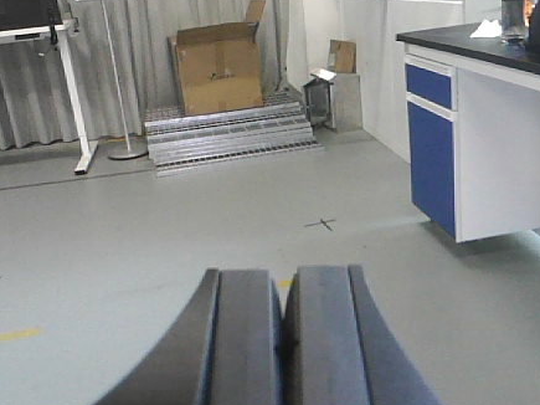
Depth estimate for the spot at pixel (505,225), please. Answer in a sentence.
From the viewpoint of this photo, the spot at pixel (505,225) is 2.08 meters away.

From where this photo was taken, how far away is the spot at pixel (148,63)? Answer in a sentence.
Along the camera's viewing axis, the spot at pixel (148,63) is 4.16 meters out.

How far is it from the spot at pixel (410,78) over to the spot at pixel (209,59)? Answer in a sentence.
The Euclidean distance from the spot at pixel (410,78) to the spot at pixel (209,59) measures 1.69 meters.

